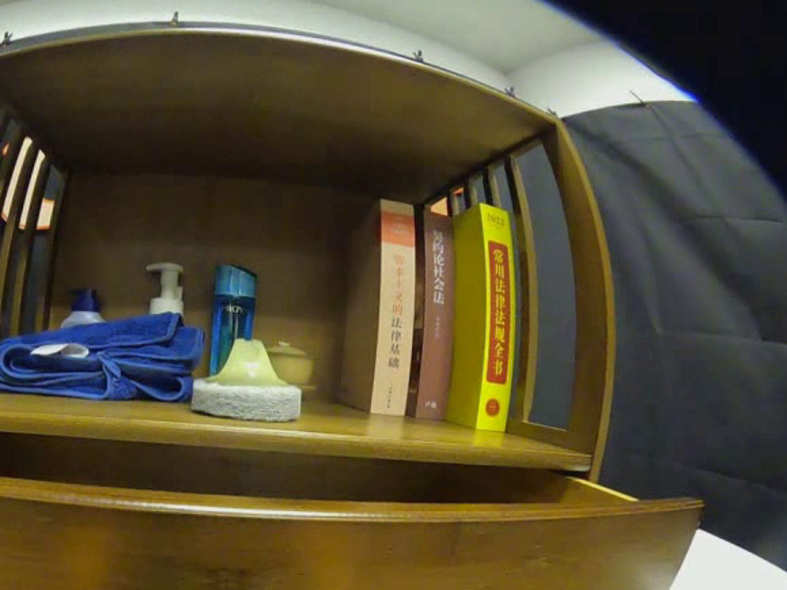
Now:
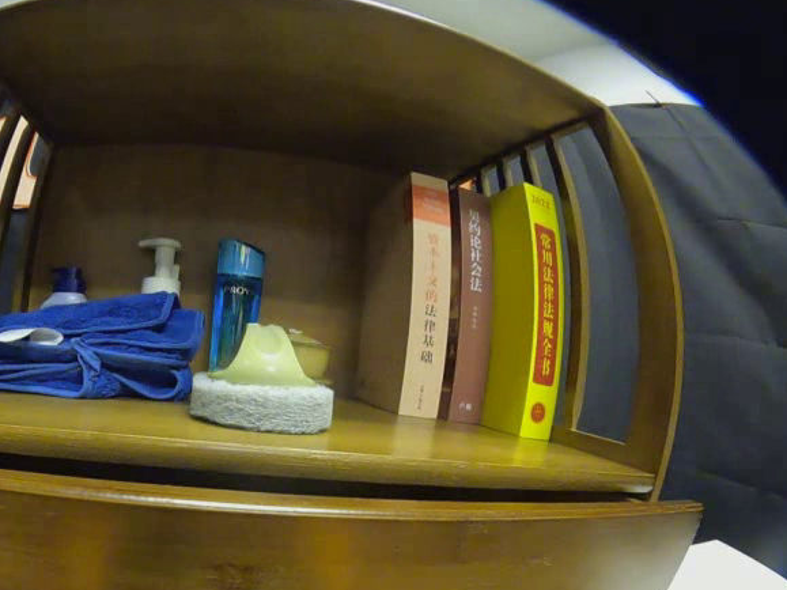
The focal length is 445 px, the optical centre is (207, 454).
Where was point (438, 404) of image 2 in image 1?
[405, 403]
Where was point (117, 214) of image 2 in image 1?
[126, 239]
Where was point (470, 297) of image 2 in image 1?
[433, 308]
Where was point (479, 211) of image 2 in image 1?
[442, 231]
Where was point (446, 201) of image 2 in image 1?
[411, 224]
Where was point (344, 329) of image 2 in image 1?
[328, 340]
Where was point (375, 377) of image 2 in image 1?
[355, 382]
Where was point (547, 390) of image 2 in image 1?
[500, 388]
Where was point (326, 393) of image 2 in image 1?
[295, 391]
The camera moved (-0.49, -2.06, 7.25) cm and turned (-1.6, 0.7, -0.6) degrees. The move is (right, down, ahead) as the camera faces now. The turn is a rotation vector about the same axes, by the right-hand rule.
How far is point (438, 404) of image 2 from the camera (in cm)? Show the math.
In image 1: (405, 403)
Lens distortion: too large to triangulate
Depth ≈ 35.8 cm
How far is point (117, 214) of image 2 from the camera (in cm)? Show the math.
In image 1: (126, 239)
Lens distortion: too large to triangulate
Depth ≈ 47.2 cm
